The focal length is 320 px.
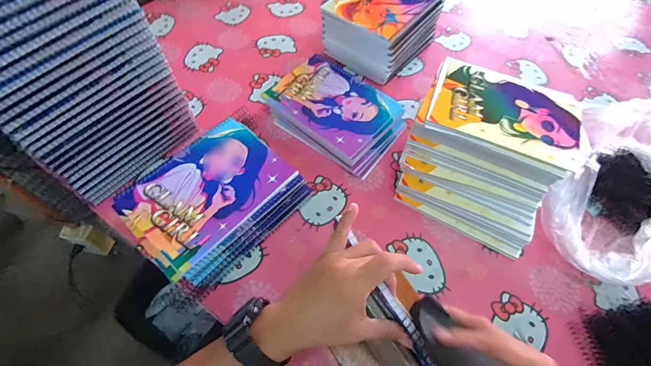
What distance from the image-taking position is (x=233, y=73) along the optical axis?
645 mm

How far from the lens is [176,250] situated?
1.294ft

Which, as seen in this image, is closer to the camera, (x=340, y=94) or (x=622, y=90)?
(x=340, y=94)

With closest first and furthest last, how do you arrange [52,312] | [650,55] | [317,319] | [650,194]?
1. [317,319]
2. [650,194]
3. [650,55]
4. [52,312]

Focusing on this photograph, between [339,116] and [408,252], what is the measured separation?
245 millimetres

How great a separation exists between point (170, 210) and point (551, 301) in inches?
20.82

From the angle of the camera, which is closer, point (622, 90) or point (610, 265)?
point (610, 265)

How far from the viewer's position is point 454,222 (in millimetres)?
489

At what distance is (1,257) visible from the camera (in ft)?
4.04

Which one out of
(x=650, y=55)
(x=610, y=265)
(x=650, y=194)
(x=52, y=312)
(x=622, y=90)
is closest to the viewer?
(x=610, y=265)

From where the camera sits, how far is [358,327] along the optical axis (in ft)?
0.90

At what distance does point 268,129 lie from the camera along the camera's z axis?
576mm

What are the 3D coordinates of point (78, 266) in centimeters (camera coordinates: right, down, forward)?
(-94.5, 31.9, 123.0)

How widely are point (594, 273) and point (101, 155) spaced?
680mm

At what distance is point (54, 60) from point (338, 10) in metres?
0.42

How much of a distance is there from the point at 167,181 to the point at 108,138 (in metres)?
0.10

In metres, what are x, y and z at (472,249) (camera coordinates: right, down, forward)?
(0.217, 0.098, 0.476)

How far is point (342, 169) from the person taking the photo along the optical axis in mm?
545

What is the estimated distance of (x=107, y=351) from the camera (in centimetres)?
118.0

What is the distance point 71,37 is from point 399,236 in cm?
47.2

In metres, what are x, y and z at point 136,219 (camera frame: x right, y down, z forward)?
(-0.244, 0.048, 0.415)

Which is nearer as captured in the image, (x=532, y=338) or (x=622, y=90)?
(x=532, y=338)

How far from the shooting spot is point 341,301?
0.877 feet
